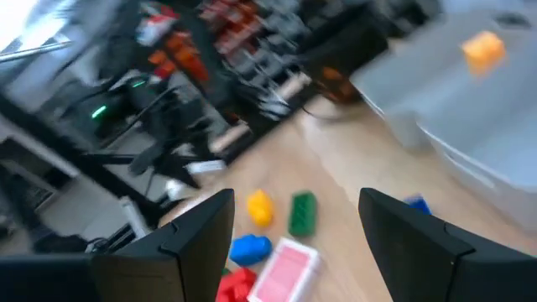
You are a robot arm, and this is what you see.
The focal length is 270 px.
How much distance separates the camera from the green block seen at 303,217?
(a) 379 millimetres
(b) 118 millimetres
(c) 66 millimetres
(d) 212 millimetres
a
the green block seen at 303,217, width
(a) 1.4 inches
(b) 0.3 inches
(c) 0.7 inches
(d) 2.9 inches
a
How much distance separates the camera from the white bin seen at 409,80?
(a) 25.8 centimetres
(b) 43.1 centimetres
b
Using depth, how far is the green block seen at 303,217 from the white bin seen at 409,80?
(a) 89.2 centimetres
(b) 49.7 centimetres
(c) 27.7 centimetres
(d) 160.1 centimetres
c
